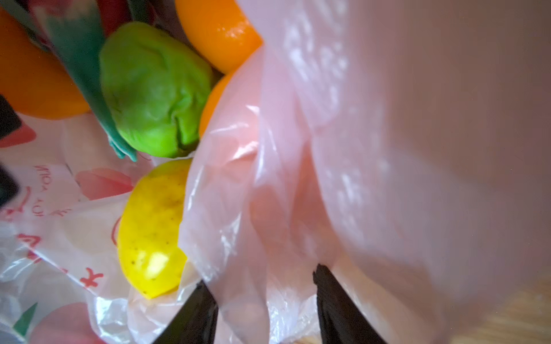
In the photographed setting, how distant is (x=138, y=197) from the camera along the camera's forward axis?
0.097m

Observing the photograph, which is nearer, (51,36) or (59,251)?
(51,36)

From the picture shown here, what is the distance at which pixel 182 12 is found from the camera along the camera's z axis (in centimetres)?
9.5

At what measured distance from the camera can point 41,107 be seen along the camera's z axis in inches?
5.66

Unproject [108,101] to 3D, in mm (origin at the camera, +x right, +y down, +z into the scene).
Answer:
(-84, -32, 101)

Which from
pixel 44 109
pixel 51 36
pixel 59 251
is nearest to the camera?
pixel 51 36

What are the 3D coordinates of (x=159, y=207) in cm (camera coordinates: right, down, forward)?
(-5.2, 1.8, 9.2)

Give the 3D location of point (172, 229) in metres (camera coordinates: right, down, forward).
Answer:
(-0.044, 0.027, 0.088)

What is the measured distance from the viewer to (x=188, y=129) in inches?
4.27

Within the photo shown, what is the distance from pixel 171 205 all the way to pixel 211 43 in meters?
0.077

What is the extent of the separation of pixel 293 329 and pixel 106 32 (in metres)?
0.189

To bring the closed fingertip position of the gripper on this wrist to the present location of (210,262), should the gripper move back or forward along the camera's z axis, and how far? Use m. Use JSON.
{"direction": "back", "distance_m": 0.020}

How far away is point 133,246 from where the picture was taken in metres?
0.090

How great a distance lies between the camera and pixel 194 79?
0.099 m

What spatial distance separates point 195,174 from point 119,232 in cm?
5.9

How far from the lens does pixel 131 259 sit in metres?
0.090

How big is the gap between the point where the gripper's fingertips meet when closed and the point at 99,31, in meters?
0.152

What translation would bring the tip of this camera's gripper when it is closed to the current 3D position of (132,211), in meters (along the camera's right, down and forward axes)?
(-0.066, -0.030, 0.001)

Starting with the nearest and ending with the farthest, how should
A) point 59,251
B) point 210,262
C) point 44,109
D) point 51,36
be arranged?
point 210,262 → point 51,36 → point 59,251 → point 44,109

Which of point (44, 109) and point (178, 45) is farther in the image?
point (44, 109)

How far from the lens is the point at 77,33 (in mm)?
101

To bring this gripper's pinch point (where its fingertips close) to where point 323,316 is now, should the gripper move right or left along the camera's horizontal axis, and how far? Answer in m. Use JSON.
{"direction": "right", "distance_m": 0.025}

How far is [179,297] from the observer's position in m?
0.089

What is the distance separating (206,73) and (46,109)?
144 millimetres

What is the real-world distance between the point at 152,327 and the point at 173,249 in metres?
0.042

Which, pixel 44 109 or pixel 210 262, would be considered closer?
pixel 210 262
